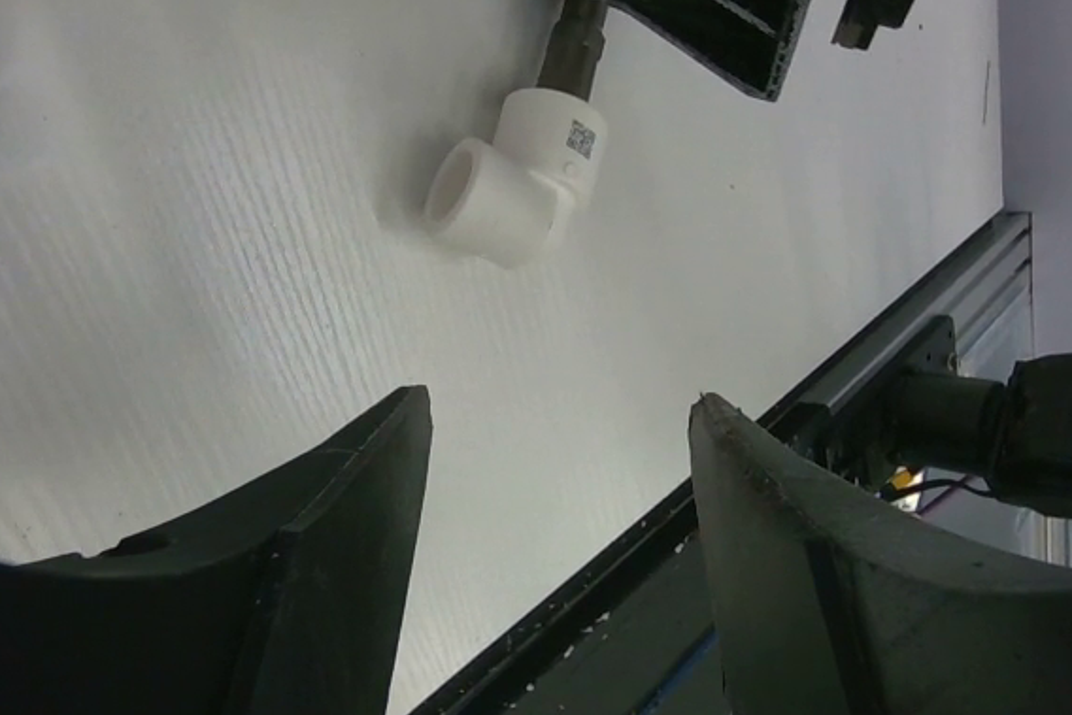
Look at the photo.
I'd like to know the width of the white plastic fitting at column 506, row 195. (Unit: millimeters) 41
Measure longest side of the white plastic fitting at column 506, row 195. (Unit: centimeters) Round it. 6
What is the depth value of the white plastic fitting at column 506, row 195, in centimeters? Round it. 23
